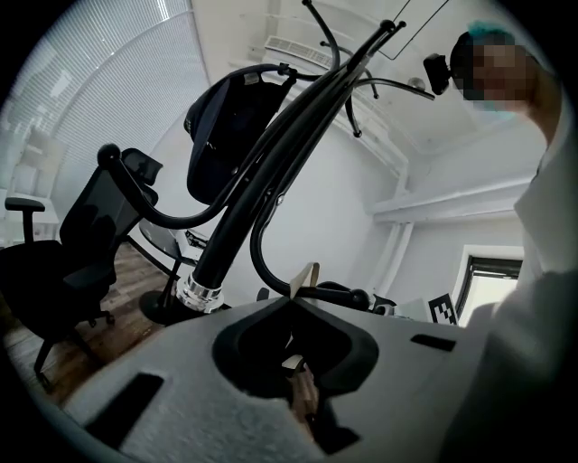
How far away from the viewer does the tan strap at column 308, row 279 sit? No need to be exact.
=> 12 cm
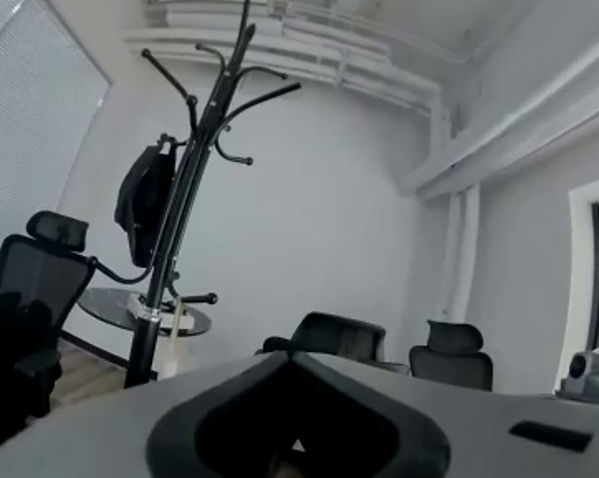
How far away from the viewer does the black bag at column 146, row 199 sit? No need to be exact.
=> 54 cm
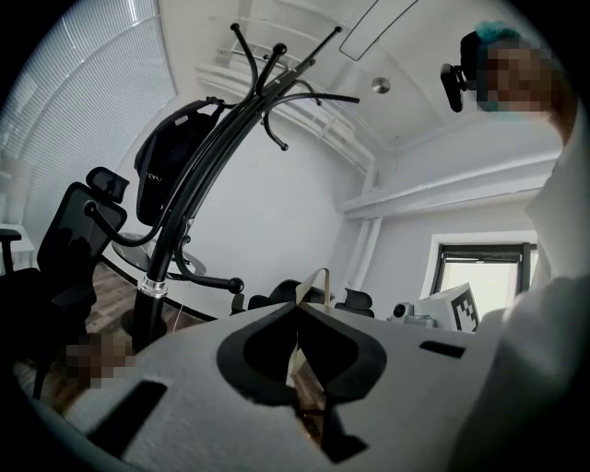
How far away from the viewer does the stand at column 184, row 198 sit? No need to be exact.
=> 18 cm
